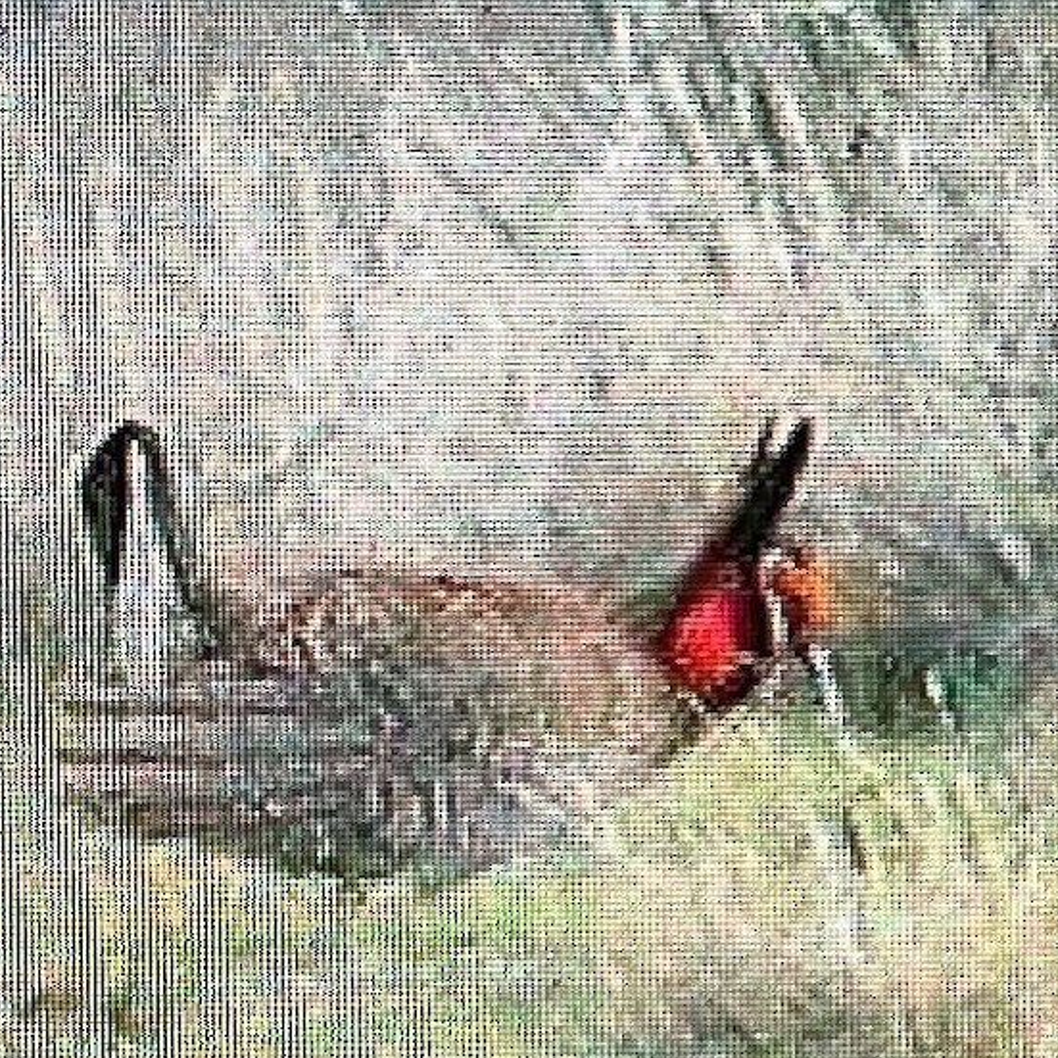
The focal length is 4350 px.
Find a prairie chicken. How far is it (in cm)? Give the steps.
Pixel: (408, 684)
Opposite edges: (68, 711), (822, 657)
Size in the image = sqrt((822 - 68)^2 + (711 - 657)^2) = 756 px
Real size: about 38.0 cm
Depth = focal length * real size / size in the image = 4350 * 38.0 / 756 = 218.7 cm
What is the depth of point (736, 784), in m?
2.139
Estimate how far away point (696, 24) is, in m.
2.278
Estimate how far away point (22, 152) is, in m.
2.225
